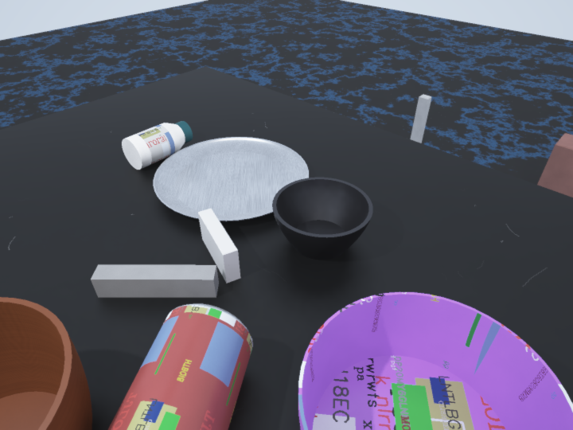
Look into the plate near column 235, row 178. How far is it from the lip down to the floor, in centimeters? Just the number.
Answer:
1.1
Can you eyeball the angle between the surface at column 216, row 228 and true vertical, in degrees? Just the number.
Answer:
90
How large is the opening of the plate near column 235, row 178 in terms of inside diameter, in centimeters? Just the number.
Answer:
18.6
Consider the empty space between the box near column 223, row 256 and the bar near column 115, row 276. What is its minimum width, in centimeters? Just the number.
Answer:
0.6
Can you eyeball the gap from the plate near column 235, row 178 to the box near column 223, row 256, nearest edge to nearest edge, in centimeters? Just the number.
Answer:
0.8
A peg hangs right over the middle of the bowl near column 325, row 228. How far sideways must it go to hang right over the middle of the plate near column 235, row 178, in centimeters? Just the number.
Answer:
15.0
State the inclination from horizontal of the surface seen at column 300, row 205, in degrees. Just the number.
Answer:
65
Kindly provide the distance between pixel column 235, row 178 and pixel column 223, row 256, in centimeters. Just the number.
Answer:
17.7
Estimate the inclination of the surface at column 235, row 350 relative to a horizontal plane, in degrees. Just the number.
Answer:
58
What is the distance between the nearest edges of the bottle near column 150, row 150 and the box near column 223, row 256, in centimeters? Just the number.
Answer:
15.9
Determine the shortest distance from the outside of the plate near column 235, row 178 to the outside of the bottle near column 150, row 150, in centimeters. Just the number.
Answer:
0.6
